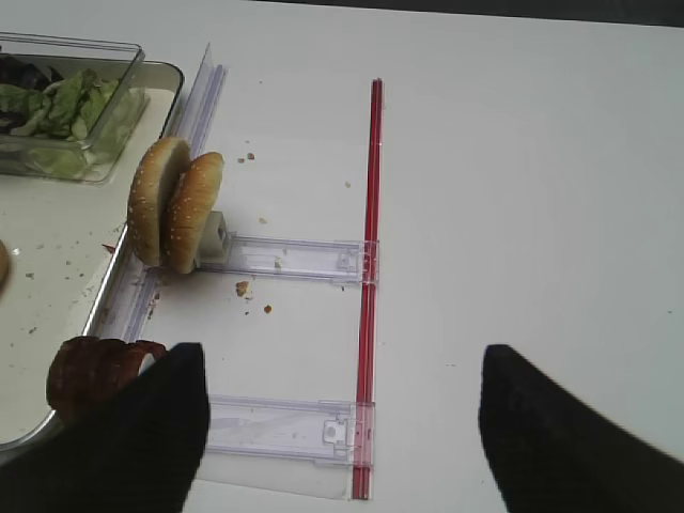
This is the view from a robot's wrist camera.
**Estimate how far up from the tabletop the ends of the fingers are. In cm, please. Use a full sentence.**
To bring its tips level with the tabletop, the hand must descend 22.5 cm.

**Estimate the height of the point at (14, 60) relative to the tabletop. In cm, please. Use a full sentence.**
Measured up from the tabletop, the point at (14, 60) is at 2.8 cm.

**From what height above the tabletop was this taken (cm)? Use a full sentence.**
The lens's height over the tabletop is 34.1 cm.

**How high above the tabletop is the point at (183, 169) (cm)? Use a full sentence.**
Measured up from the tabletop, the point at (183, 169) is at 7.7 cm.

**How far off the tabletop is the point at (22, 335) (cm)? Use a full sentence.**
Measured up from the tabletop, the point at (22, 335) is at 0.0 cm.

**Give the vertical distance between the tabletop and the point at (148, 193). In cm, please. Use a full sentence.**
Measured up from the tabletop, the point at (148, 193) is at 9.5 cm.

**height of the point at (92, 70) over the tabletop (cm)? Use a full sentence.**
The point at (92, 70) is 3.1 cm above the tabletop.

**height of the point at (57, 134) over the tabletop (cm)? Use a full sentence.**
Relative to the tabletop, the height of the point at (57, 134) is 2.4 cm.

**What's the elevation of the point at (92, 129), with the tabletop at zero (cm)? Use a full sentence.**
The point at (92, 129) is 3.3 cm above the tabletop.

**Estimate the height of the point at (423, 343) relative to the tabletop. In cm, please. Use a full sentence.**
The point at (423, 343) is 0.0 cm above the tabletop.

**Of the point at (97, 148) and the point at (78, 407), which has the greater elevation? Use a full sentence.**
Of the point at (97, 148) and the point at (78, 407), the point at (78, 407) is higher.

